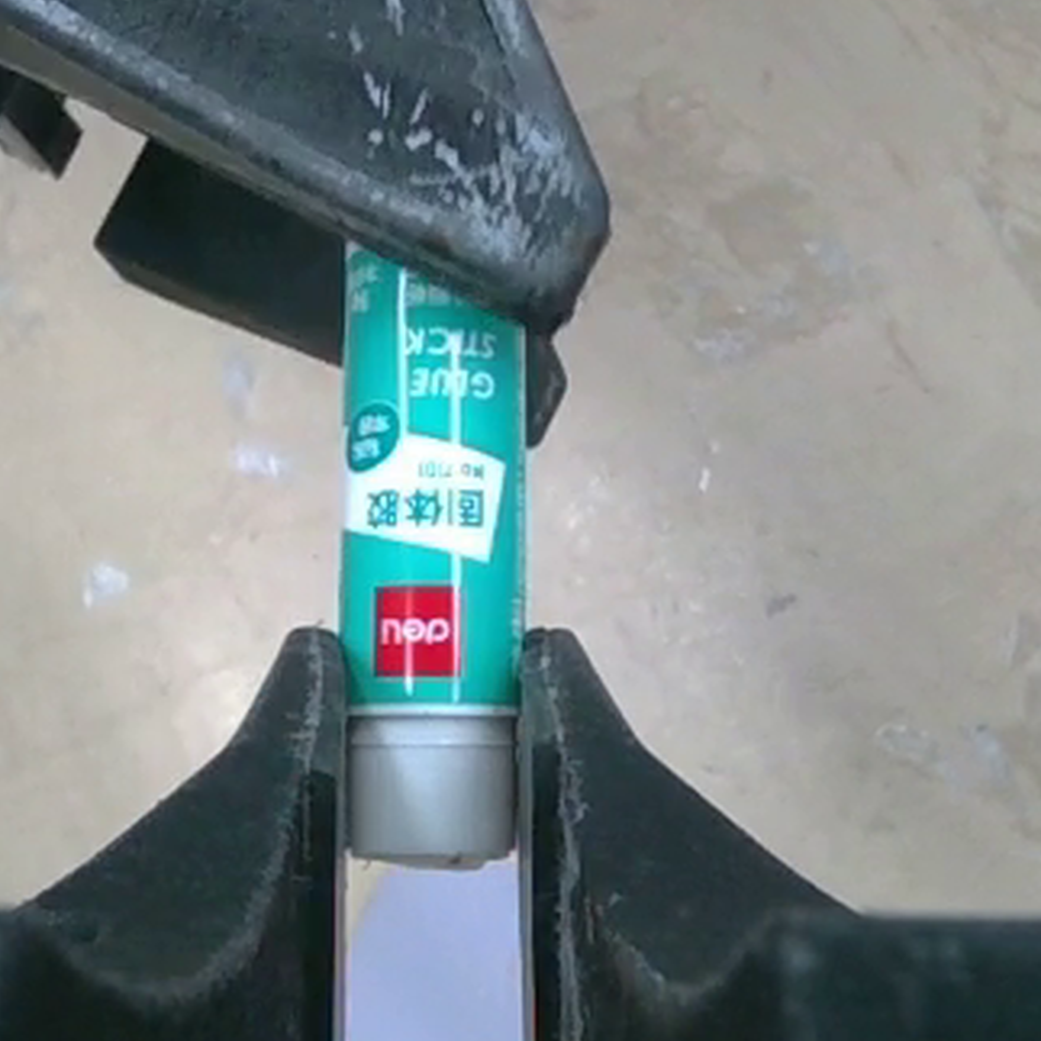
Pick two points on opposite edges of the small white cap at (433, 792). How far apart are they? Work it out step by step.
Real span ≈ 1.4 cm
Edge pixels: (433, 717), (433, 865)
Apparent span = 865 − 717 = 148 px
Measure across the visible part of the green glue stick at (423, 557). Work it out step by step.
Real span ≈ 1.8 cm
Edge pixels: (343, 557), (523, 557)
Apparent span = 523 − 343 = 180 px
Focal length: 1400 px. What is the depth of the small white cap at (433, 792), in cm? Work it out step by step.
Distance = focal length × real span / apparent span = 1400 × 1.4 / 148 = 13.2 cm
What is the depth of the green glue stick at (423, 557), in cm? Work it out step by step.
Distance = focal length × real span / apparent span = 1400 × 1.8 / 180 = 14.0 cm
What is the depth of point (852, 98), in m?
0.574
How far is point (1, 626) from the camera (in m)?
0.490
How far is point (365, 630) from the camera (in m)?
0.139
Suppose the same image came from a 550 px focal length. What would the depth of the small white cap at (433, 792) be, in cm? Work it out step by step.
Distance = focal length × real span / apparent span = 550 × 1.4 / 148 = 5.2 cm
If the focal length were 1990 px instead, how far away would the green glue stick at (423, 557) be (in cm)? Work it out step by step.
Distance = focal length × real span / apparent span = 1990 × 1.8 / 180 = 19.9 cm
